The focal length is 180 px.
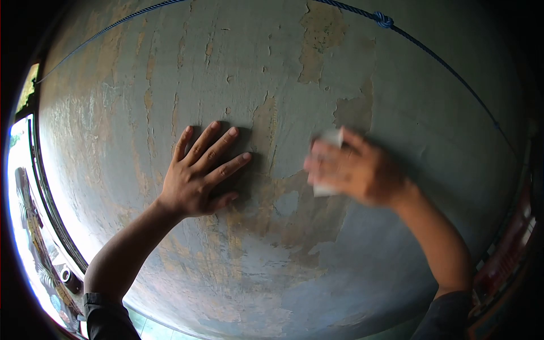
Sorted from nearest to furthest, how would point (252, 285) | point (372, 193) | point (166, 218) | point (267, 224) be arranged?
point (372, 193) → point (166, 218) → point (267, 224) → point (252, 285)

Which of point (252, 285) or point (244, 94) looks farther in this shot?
point (252, 285)

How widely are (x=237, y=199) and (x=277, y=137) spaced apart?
0.127m

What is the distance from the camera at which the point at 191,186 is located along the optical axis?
0.801 feet

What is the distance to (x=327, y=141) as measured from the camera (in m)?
0.250

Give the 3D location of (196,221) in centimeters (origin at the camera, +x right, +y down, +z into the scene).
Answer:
(-15.7, 9.0, 31.6)

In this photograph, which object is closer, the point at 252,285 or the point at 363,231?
the point at 363,231

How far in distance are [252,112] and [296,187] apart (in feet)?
0.455

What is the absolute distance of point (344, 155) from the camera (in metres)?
0.237

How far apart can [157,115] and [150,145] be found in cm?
5.8

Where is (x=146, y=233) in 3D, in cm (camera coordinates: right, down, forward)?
(-20.9, 9.3, 21.5)

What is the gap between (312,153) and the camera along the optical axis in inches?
10.12

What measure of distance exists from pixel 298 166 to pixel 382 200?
0.458 feet

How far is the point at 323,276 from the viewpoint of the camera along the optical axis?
39.5cm

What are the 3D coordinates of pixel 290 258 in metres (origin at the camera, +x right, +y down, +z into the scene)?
(0.032, 0.183, 0.359)

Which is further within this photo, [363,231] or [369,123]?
[363,231]

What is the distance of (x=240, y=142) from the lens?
0.255 m

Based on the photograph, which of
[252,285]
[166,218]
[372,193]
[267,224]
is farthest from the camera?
[252,285]

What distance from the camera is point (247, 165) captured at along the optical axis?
0.888ft

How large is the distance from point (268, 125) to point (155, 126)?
196mm

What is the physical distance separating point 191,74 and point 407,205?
0.385 m

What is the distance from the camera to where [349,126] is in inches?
9.54

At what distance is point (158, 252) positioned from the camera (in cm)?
37.0
